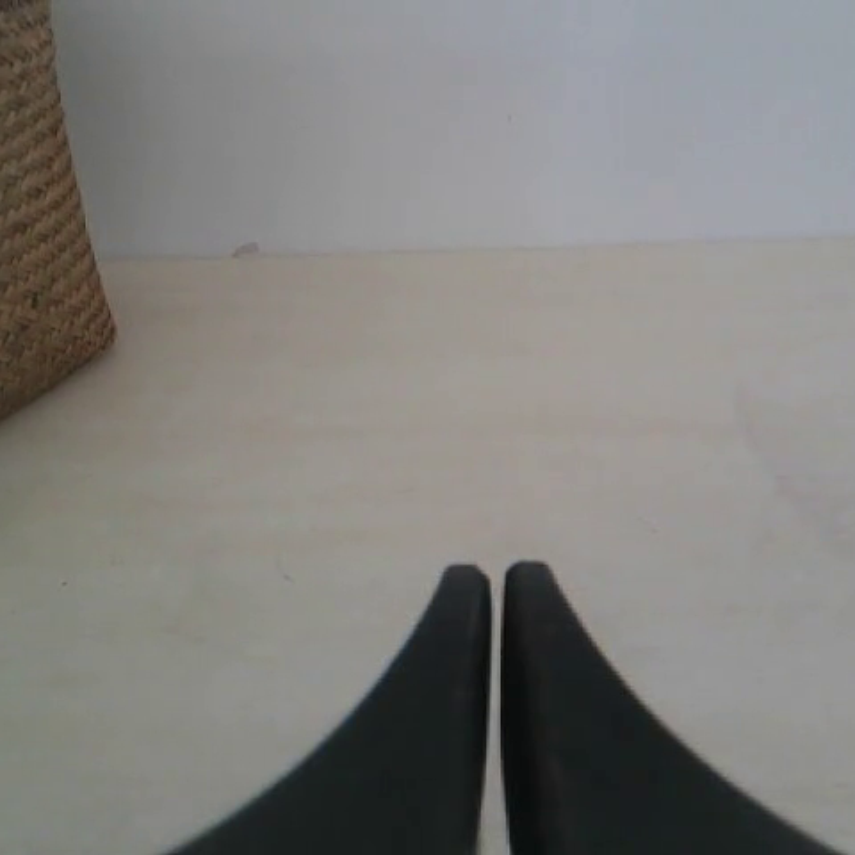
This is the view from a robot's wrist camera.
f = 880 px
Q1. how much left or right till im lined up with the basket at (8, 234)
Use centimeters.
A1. Left by 25.6 cm.

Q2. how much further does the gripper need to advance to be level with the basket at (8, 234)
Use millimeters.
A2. Approximately 370 mm.

